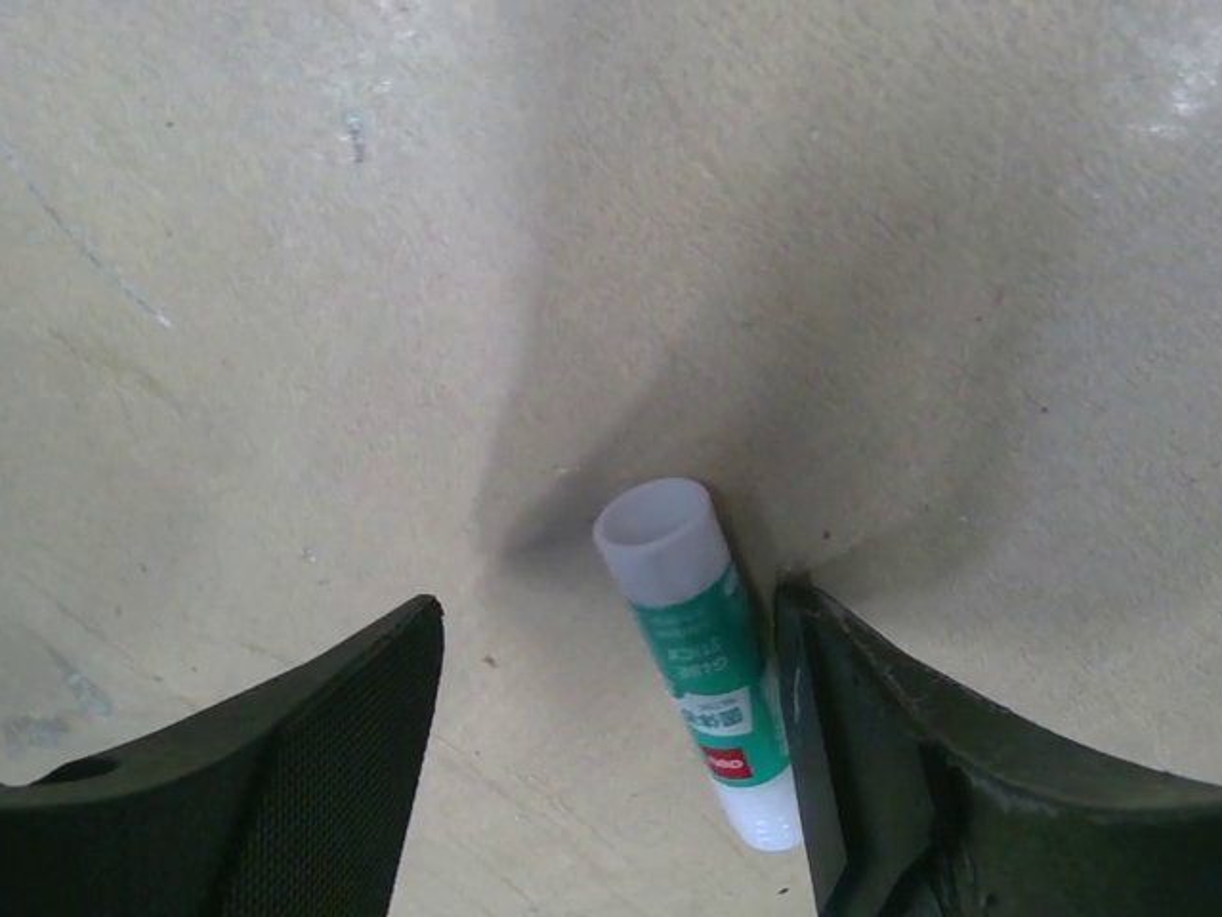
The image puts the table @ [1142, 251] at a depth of 0.106 meters.
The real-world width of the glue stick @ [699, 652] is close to 0.019 meters.
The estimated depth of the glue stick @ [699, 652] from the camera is 0.143 meters.
